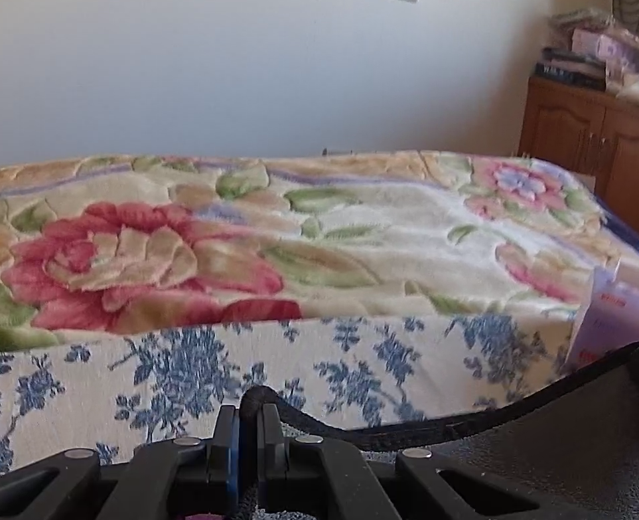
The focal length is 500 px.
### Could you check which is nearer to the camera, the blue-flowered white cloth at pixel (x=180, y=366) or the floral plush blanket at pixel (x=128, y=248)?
blue-flowered white cloth

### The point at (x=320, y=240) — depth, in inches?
21.8

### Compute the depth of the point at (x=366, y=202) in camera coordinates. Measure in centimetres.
65.7

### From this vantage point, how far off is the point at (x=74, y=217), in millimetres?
511

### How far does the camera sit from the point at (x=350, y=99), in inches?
59.0

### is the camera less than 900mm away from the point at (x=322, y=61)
Nope.

